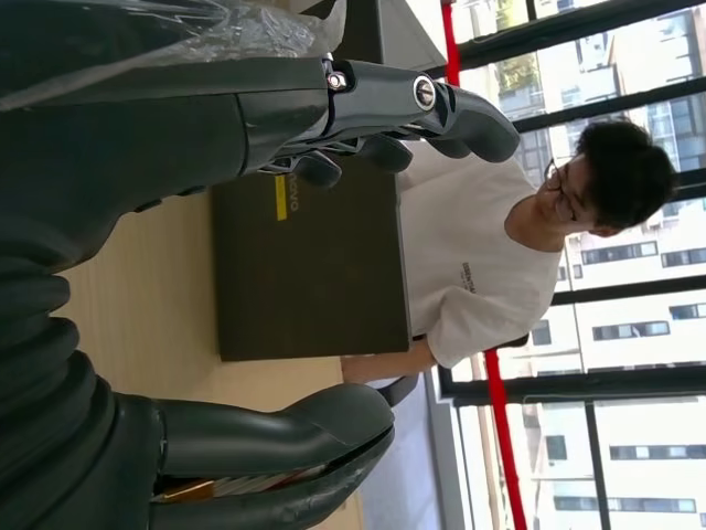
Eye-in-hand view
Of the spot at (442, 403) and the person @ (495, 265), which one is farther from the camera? the spot at (442, 403)
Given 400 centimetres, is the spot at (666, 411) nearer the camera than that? yes
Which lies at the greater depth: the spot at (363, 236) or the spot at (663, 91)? the spot at (663, 91)
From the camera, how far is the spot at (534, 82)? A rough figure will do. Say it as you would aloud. two hundred sixty-one centimetres
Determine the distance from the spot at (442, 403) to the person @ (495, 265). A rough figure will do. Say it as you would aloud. one hundred eighty-eight centimetres
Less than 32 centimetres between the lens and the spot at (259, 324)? no
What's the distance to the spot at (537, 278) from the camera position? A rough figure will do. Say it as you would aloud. ninety-two centimetres
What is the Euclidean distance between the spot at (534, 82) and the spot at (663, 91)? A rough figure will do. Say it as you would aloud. sixty-six centimetres
